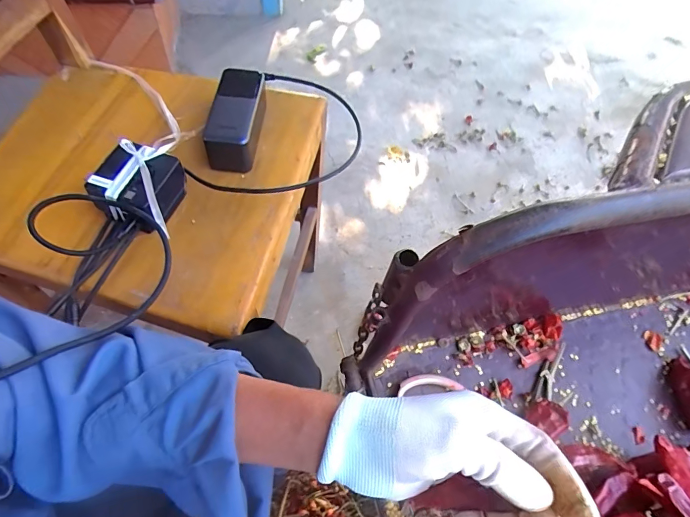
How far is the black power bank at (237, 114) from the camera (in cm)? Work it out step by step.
Edge pixels: (244, 69), (221, 171)
Actual span ≈ 13.4 cm
Apparent span = √((244 − 221)² + (171 − 69)²) = 105 px
Focal length ≈ 400 px
Depth = focal length × actual span / apparent span = 400 × 13.4 / 105 = 51.0 cm
